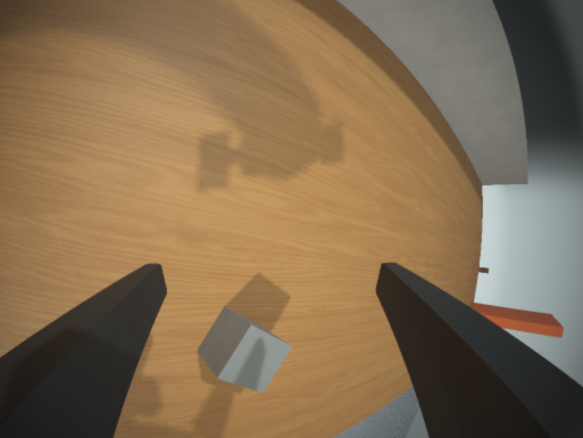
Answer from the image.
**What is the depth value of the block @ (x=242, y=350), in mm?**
187 mm

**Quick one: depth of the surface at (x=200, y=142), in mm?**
224 mm

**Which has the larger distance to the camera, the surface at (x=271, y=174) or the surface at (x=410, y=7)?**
The surface at (x=410, y=7)

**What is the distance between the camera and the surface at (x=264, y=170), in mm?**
268 mm

